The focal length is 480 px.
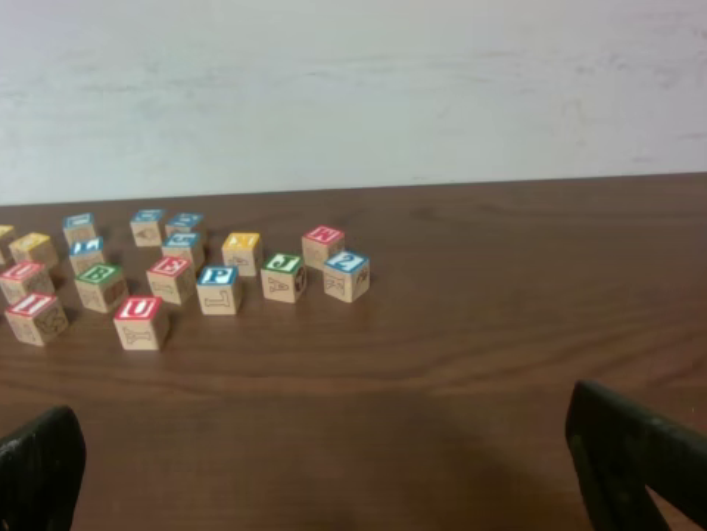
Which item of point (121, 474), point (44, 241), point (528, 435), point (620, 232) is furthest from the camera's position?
point (620, 232)

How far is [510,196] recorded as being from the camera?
1.926ft

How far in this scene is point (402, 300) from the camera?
415 millimetres

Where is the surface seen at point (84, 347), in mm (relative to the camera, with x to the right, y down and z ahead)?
(-215, 66, 364)

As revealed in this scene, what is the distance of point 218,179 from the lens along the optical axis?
0.608 meters

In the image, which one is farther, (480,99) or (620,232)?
(480,99)

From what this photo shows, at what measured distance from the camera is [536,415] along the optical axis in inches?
12.19

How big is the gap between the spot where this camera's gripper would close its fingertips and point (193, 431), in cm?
23.4

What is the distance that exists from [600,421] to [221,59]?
1.811 ft

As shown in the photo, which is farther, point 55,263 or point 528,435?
point 55,263

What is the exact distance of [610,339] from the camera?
1.211 ft

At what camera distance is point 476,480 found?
0.271m

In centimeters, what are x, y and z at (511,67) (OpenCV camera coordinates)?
(17.9, -22.5, 55.8)

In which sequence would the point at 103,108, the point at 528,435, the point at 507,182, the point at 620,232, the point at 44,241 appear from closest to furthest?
the point at 528,435 → the point at 44,241 → the point at 620,232 → the point at 103,108 → the point at 507,182

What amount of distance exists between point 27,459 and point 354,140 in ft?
1.822

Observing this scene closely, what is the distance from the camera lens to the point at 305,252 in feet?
1.482

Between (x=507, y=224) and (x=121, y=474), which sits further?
(x=507, y=224)

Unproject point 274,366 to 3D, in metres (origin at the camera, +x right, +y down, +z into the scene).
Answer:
(-0.058, 0.074, 0.346)

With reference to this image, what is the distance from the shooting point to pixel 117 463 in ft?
0.903

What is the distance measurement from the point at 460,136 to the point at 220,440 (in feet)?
1.501

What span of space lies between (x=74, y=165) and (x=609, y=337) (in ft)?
2.027

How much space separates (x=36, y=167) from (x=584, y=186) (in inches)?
27.31

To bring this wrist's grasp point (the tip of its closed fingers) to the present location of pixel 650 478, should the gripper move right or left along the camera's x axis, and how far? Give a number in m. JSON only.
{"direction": "right", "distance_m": 0.052}

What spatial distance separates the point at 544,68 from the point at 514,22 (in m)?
0.064

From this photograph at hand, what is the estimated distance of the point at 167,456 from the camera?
281 millimetres

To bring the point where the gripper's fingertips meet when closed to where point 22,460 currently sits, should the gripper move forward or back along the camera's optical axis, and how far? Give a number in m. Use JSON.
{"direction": "back", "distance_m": 0.025}

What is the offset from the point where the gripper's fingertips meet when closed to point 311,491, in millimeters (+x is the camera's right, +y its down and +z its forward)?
(-15, 91, 168)
